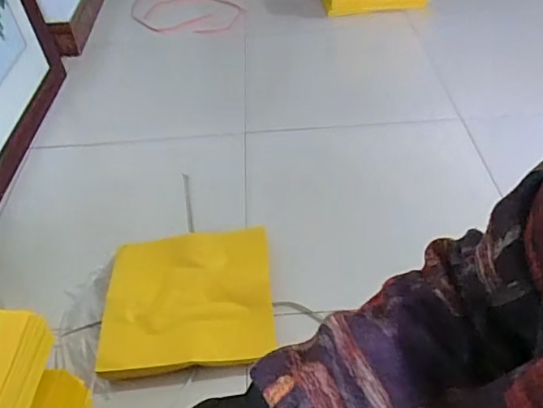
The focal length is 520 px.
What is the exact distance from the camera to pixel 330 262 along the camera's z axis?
1.711 m

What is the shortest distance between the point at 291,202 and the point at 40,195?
2.421 ft

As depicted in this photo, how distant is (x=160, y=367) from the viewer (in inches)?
35.58

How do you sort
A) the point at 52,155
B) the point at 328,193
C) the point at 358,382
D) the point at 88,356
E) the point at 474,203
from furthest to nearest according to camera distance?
the point at 474,203
the point at 328,193
the point at 52,155
the point at 88,356
the point at 358,382

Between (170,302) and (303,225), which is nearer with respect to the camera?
(170,302)

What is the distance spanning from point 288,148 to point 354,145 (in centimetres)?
20.5

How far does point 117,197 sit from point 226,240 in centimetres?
61.5

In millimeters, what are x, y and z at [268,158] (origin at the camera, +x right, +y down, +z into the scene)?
(-9, -124, 1444)

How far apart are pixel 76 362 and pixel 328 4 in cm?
144.1

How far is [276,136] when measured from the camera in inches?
54.93

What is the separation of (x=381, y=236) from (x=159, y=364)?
1014 mm

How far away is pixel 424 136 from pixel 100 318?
1088 mm

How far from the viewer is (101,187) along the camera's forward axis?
4.994ft

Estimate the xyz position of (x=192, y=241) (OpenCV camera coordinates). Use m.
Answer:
(-0.158, 0.076, 1.055)

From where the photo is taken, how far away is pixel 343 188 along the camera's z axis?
62.89 inches

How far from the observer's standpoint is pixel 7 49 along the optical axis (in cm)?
134.5

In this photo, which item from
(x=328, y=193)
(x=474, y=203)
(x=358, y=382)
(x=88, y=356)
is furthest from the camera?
(x=474, y=203)

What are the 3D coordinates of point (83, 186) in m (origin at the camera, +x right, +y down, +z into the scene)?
(-0.544, -0.051, 1.515)

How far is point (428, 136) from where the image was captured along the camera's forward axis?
1602mm

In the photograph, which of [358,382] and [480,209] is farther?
[480,209]

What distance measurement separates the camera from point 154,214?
1615mm

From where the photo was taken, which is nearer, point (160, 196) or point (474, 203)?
point (160, 196)

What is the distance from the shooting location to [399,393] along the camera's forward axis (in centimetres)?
32.9
